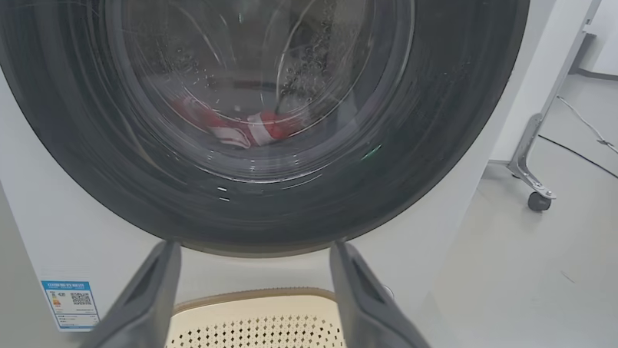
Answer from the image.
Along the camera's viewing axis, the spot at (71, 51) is 32.0 centimetres out.
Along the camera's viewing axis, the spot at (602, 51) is 287.4 centimetres out.
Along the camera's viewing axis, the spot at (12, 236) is 68.4 centimetres out.
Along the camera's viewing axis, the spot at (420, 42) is 38.2 centimetres out.
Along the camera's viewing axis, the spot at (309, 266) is 50.7 centimetres out.
